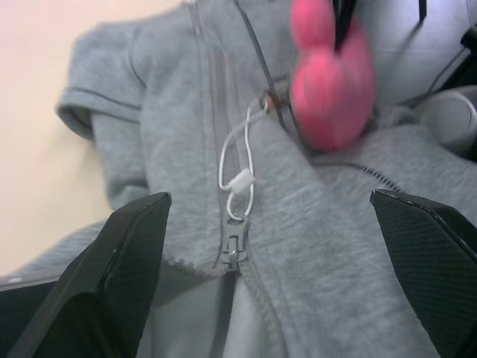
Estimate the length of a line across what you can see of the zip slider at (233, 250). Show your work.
True size ≈ 1.9 cm
Opposite edges: (232, 270), (235, 224)
Apparent size = √((235 − 232)² + (270 − 224)²) = 46 px
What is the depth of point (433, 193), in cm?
14.3
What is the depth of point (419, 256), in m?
0.08
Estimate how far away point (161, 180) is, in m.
0.14
